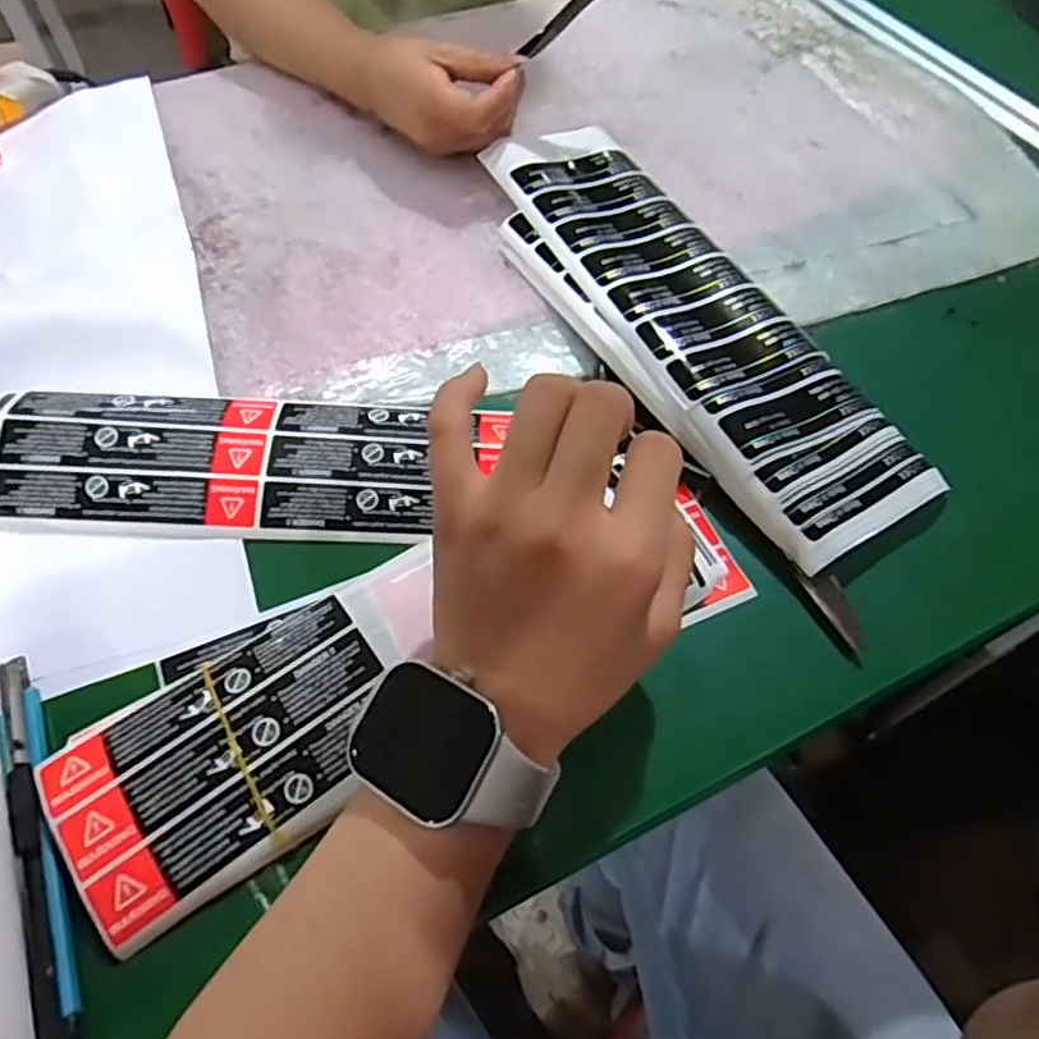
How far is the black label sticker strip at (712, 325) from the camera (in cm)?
39.5
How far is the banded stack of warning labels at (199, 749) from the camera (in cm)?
27.3
